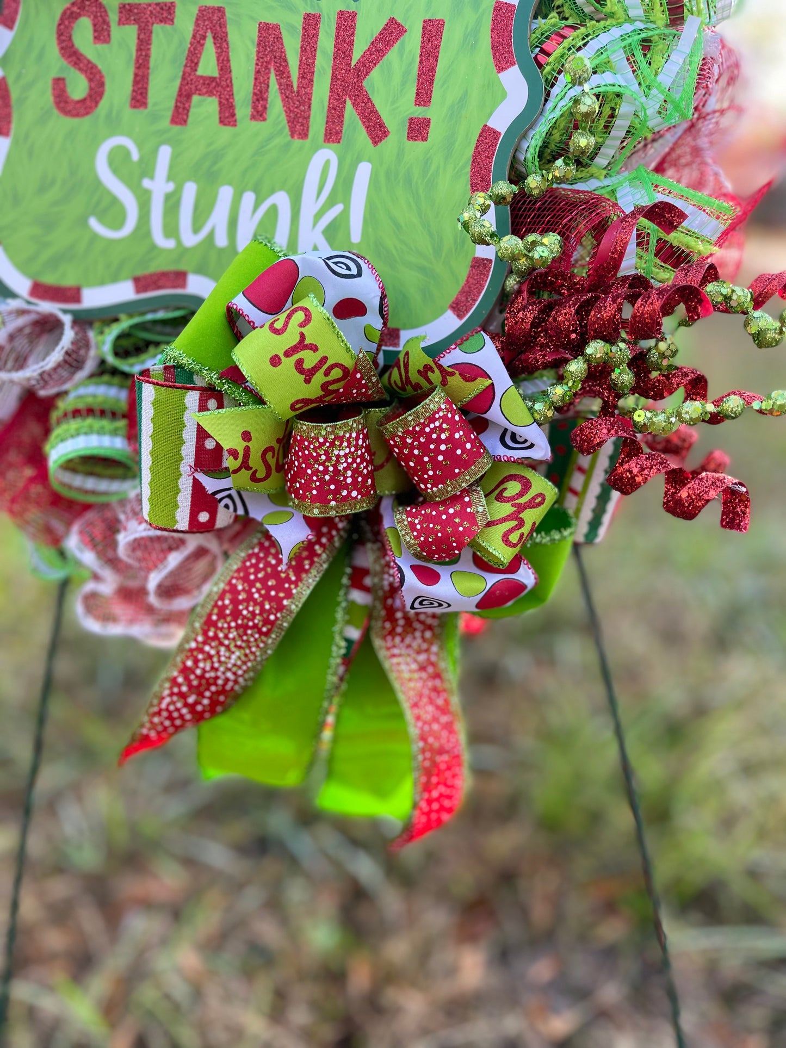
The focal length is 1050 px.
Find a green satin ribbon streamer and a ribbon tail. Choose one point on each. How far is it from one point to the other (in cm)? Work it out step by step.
Green satin ribbon streamer: at (280, 700), depth: about 55.7 cm
Ribbon tail: at (420, 693), depth: about 54.1 cm
Gap in the image plane: about 7.4 cm
Depth gap = 55.7 - 54.1 = 1.6 cm
Distance = sqrt(gap in the image plane^2 + depth gap^2) = sqrt(7.4^2 + 1.6^2) = 7.6 cm
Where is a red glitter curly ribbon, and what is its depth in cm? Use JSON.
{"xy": [676, 478], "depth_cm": 45.9}
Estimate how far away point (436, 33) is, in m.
0.475
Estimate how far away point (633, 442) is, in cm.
45.8
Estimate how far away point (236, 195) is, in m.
0.499
